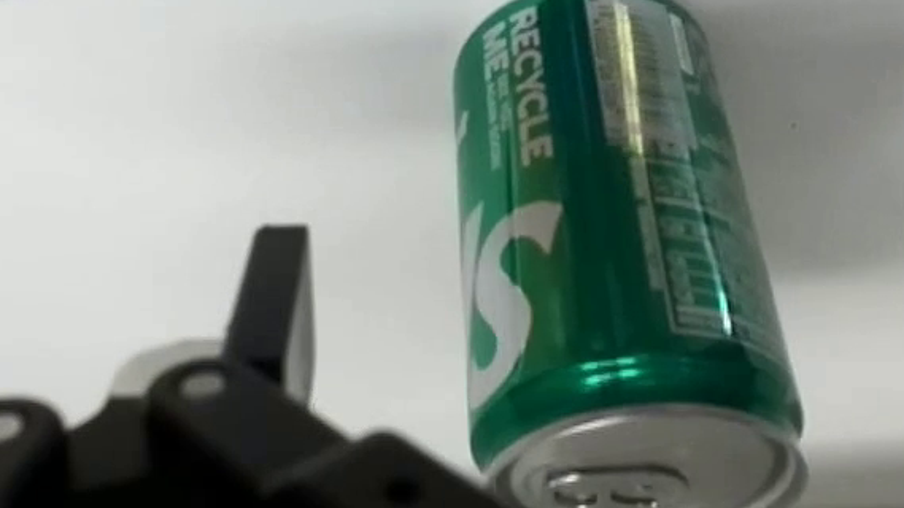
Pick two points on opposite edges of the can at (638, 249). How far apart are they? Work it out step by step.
True span ≈ 5.4 cm
Endpoints: (461, 260), (758, 243)
Apparent span = √((758 - 461)² + (260 - 243)²) = 297 px
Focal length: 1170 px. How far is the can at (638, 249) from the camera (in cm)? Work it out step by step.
Distance from the camera = focal length × true span / apparent span = 1170 × 5.4 / 297 = 21.3 cm
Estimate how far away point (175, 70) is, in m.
0.27
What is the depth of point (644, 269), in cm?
19.6
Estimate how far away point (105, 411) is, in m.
0.12
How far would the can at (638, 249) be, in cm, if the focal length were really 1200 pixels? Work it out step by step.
Distance from the camera = focal length × true span / apparent span = 1200 × 5.4 / 297 = 21.8 cm
